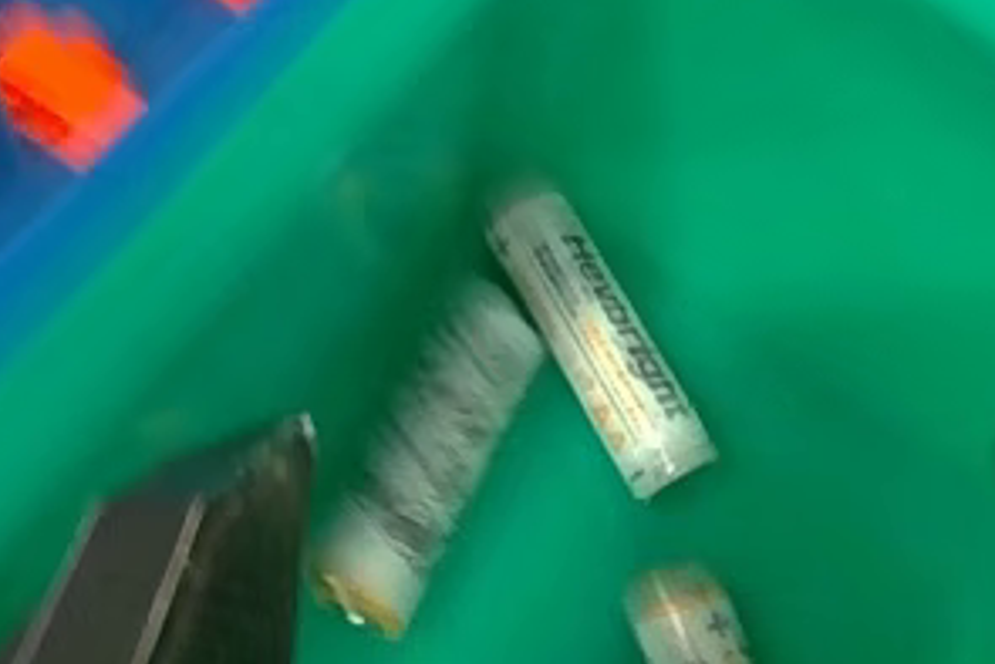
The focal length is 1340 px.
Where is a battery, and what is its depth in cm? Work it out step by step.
Position in the image: (642, 412)
Opposite edges: (515, 198), (678, 477)
Span in pixels = √((678 − 515)² + (477 − 198)²) = 323 px
Physical span ≈ 4.9 cm
Distance from the camera = focal length × physical span / span in pixels = 1340 × 4.9 / 323 = 20.3 cm
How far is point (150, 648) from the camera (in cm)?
6.6
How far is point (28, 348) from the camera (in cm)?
12.2
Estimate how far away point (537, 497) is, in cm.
20.4
